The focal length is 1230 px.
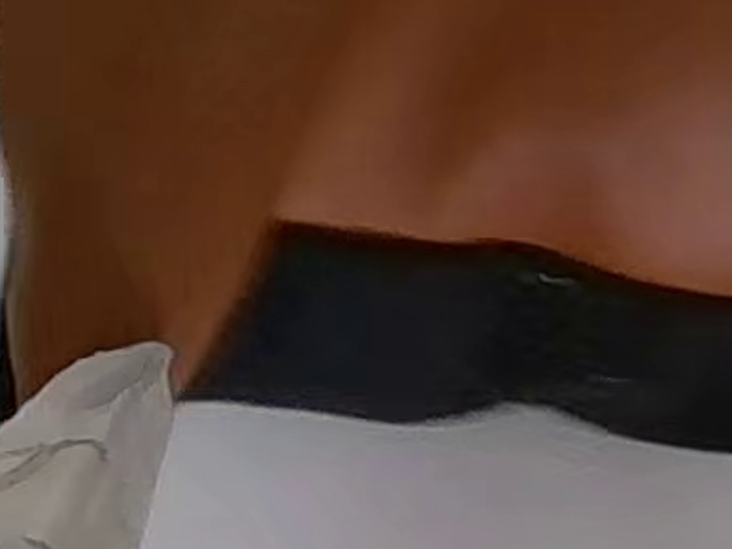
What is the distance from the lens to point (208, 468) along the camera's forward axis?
0.784 feet

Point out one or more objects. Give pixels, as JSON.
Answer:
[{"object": "cushion", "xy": [602, 38]}]

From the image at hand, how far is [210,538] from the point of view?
23.3 centimetres

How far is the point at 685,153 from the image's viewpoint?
0.630ft

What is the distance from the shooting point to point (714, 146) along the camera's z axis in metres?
0.192

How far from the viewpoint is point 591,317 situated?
0.649 ft

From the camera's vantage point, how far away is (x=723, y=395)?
0.215m

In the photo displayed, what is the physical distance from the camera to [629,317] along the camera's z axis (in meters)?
0.199

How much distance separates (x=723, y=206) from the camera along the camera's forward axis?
194 mm
